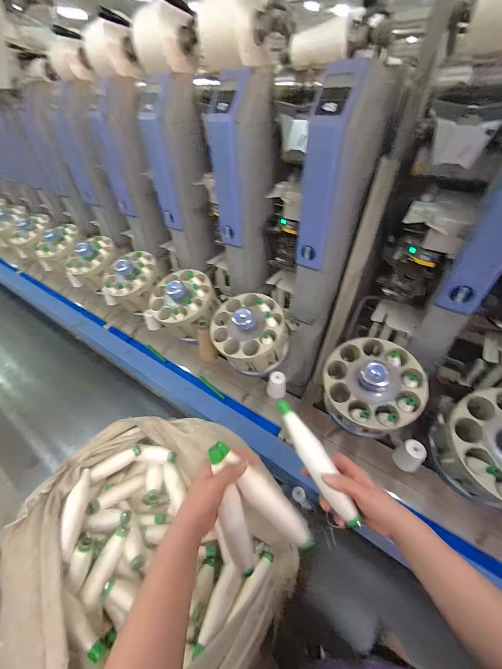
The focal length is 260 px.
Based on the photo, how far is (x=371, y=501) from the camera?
378 millimetres

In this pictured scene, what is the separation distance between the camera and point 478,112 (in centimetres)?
59.4

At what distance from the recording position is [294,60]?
0.77 m

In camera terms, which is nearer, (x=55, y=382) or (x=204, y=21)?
(x=204, y=21)

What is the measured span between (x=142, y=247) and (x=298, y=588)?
5.236 ft

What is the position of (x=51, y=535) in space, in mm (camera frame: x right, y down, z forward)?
(-353, 356, 464)

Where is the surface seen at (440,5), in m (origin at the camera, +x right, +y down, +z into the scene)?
(0.499, -0.866, 0.689)

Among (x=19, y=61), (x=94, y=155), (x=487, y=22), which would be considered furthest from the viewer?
(x=19, y=61)

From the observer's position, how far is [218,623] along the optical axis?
1.502 ft

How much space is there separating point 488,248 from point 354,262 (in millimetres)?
435

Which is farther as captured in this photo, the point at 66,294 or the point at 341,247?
the point at 66,294

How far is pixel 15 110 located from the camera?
135.0 centimetres

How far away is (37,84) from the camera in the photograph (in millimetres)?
1263

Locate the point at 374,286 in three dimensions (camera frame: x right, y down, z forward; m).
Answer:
(0.476, -0.184, 1.009)

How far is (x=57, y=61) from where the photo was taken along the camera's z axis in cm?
121.0

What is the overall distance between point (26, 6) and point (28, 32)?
11.7 centimetres

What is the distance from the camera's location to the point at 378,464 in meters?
1.11

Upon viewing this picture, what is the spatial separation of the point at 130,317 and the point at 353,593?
1.76 meters

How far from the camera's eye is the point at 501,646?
0.29 meters

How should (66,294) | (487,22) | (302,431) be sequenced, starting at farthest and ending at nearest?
(66,294)
(487,22)
(302,431)

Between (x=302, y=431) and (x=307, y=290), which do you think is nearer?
(x=302, y=431)

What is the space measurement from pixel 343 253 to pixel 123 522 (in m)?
1.05

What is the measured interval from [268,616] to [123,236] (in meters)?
1.61
